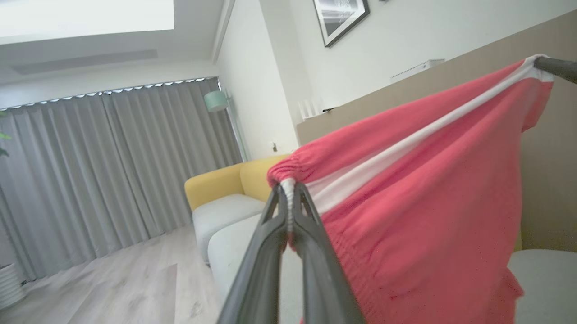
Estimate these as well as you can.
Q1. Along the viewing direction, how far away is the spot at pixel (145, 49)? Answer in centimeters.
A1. About 262 centimeters.

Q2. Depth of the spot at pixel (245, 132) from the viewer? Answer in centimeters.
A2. About 302 centimeters.

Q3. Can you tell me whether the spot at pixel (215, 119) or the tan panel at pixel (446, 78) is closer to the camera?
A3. The tan panel at pixel (446, 78).

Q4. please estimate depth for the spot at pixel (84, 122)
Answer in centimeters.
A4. About 268 centimeters.

